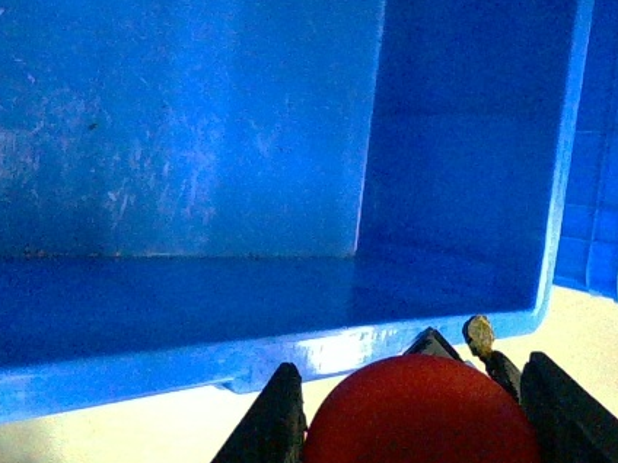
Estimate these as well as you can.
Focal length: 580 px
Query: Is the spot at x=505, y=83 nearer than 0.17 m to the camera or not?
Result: nope
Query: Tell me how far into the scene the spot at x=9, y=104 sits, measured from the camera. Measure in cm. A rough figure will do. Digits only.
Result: 31
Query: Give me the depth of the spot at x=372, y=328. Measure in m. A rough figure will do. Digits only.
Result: 0.27
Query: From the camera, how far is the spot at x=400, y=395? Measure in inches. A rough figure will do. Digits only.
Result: 3
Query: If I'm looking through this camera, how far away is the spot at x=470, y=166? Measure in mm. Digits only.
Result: 401
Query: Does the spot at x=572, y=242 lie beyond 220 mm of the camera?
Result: yep
